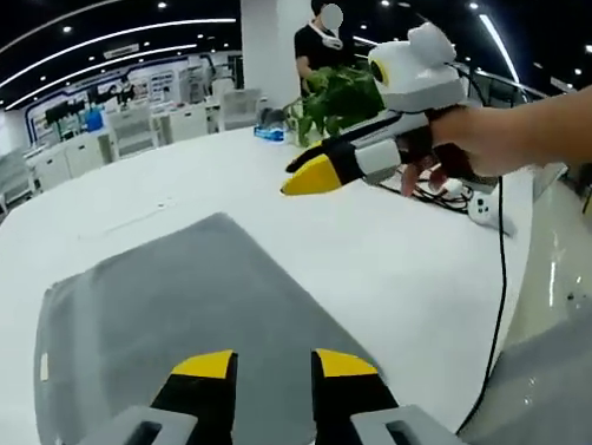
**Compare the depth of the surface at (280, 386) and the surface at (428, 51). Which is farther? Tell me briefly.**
The surface at (280, 386) sits farther back.

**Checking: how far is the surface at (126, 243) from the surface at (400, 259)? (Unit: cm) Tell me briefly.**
approx 45.6 centimetres

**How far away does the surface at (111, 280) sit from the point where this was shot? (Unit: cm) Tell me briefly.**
About 29.3 centimetres from the camera.

